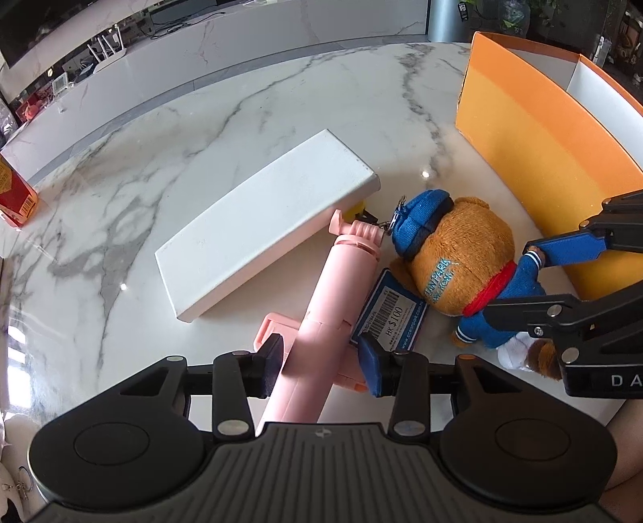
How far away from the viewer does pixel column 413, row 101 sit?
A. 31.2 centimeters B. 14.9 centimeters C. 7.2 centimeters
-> A
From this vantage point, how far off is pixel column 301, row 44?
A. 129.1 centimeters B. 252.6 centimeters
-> A
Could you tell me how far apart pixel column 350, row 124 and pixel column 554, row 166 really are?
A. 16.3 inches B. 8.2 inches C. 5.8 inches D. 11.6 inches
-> B
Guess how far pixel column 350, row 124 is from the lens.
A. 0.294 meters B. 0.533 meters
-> A
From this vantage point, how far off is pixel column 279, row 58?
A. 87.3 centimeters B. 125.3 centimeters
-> B
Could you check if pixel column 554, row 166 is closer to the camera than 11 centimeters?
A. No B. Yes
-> A
